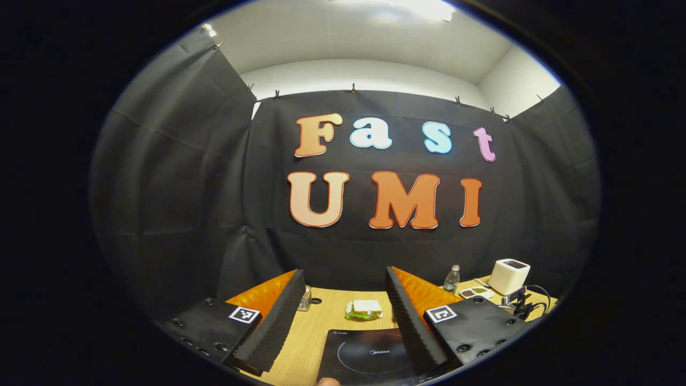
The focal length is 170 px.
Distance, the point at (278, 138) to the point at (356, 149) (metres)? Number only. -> 0.468
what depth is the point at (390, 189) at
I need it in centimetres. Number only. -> 81.4
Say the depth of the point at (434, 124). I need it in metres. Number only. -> 0.829
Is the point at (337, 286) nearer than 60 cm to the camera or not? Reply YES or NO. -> NO
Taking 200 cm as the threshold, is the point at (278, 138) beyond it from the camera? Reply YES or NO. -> NO
